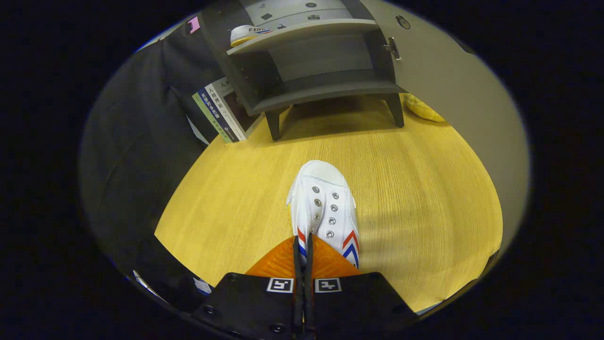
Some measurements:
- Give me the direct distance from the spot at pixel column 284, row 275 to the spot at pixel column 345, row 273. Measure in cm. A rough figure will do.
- 4 cm
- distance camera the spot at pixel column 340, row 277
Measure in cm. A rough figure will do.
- 7 cm
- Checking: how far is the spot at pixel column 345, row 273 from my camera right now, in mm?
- 80 mm
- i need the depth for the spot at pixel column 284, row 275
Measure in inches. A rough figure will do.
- 3 in
